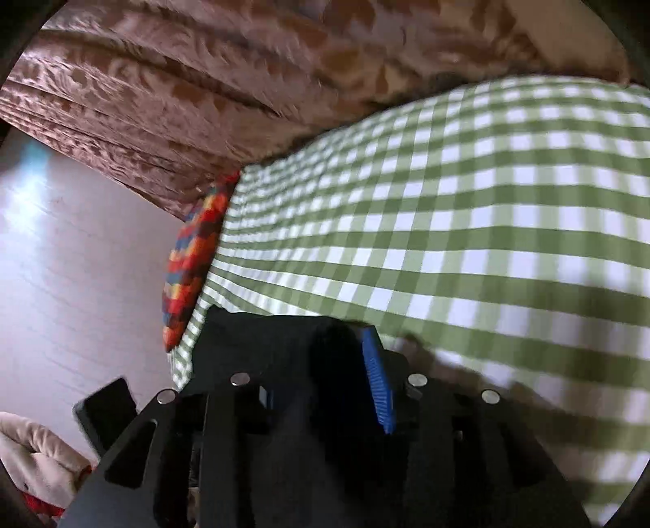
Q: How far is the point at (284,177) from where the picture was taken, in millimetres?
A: 289 mm
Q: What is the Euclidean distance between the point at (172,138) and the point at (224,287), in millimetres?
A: 285 mm
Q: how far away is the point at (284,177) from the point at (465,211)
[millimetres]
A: 234 mm
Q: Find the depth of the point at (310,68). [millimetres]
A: 175 mm
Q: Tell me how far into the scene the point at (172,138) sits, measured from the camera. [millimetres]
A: 329 mm
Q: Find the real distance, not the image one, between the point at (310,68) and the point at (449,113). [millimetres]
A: 136 mm
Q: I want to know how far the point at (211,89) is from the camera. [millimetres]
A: 224 mm
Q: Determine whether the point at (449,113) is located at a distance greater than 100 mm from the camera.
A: yes
